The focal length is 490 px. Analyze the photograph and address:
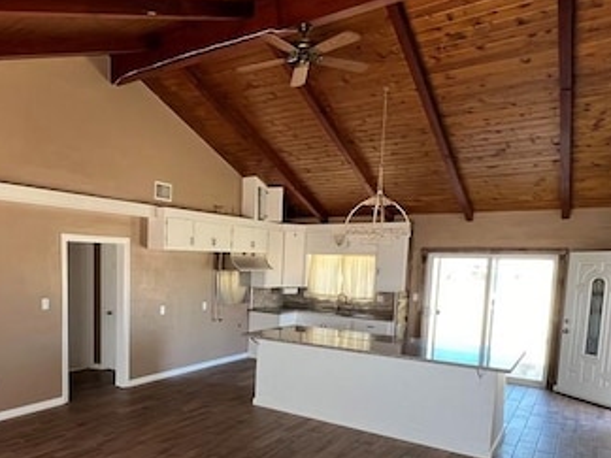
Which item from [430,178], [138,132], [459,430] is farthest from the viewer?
[430,178]

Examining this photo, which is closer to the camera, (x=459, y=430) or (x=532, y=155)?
(x=459, y=430)

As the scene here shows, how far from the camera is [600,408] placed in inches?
276

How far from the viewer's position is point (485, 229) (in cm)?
845

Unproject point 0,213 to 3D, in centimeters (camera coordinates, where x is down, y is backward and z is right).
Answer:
(-18, -464, -314)

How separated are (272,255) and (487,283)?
3.41m

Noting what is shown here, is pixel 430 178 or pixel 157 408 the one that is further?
pixel 430 178

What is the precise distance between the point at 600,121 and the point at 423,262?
330 cm

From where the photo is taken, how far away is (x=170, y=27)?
536cm

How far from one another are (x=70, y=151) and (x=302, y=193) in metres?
4.28

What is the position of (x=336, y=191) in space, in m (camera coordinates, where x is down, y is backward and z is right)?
(-0.55, -8.68, 0.41)

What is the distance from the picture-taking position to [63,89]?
5433mm

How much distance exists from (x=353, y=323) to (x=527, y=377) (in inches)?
107

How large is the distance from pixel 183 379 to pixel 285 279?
2.86 meters

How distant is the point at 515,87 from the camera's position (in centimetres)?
579

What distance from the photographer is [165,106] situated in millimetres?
7137

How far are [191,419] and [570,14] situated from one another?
4.99 m

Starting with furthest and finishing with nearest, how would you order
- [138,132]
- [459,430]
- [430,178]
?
[430,178] → [138,132] → [459,430]

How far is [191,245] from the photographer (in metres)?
7.00

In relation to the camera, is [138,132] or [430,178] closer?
[138,132]

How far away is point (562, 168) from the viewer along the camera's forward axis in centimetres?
687

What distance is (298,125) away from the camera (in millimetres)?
7128

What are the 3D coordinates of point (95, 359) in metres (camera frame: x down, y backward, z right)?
(2.05, -7.08, -3.33)
